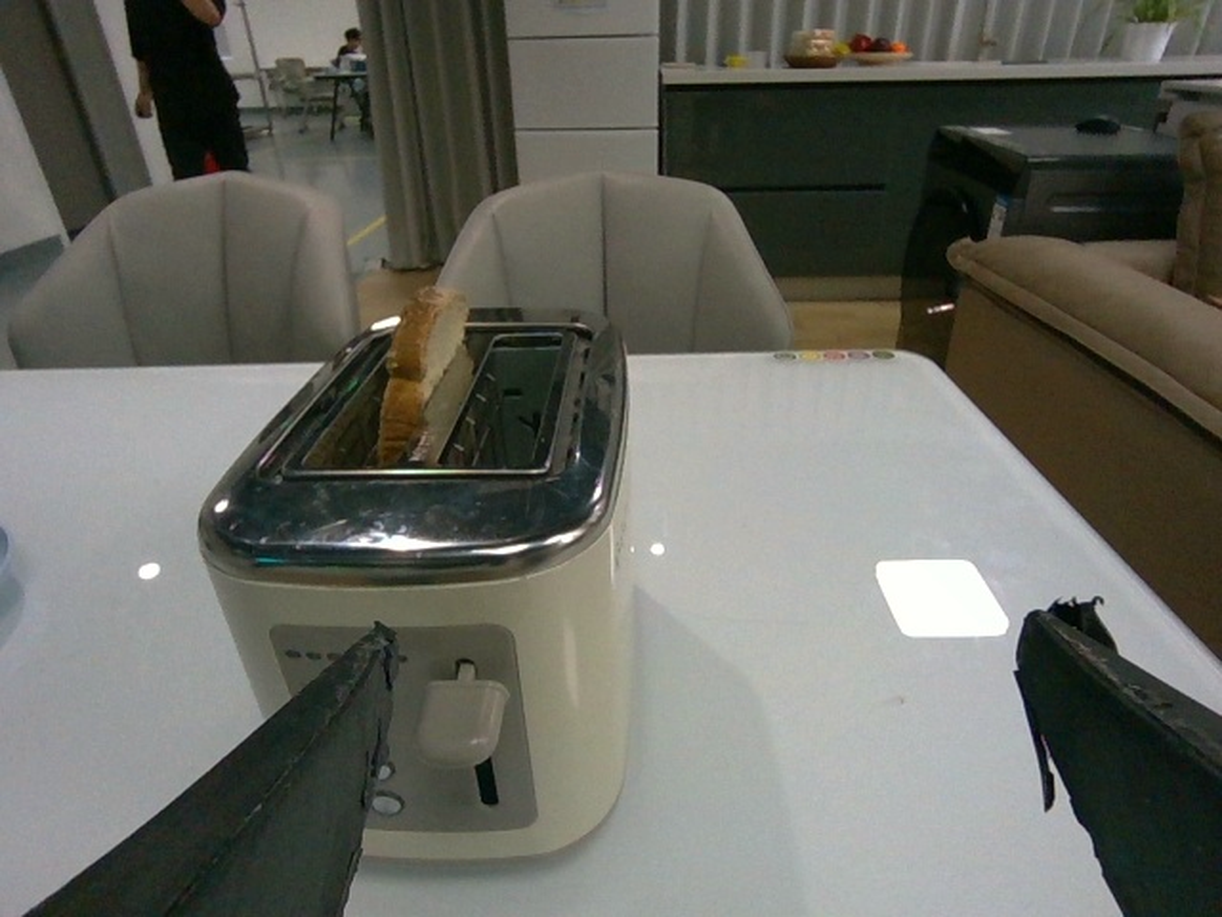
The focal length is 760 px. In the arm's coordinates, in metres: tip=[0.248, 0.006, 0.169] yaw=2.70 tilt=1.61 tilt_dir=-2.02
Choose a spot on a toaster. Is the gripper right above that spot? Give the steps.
Toaster: at (482, 545)
Going straight down, the gripper lands: below the picture
Error right in the picture ≈ -0.052 m
Error up in the picture ≈ 0.126 m
Picture right, in the arm's axes = (cos(yaw), sin(yaw)) = (cos(2.70), sin(2.70)) = (-0.904, 0.427)
Picture up, in the arm's axes = (-sin(yaw), cos(yaw)) = (-0.427, -0.904)
Move = error right · picture right + error up · picture up = -0.052 · (-0.904, 0.427) + 0.126 · (-0.427, -0.904) = (-0.007, -0.136) m
New position = tip + move = (0.248, 0.006) + (-0.007, -0.136) = (0.241, -0.130) m
Distance to move = √((-0.007)² + (-0.136)²) = 0.136 m
Lined up (within 0.02 m)? 0.136 ≥ 0.02, so no
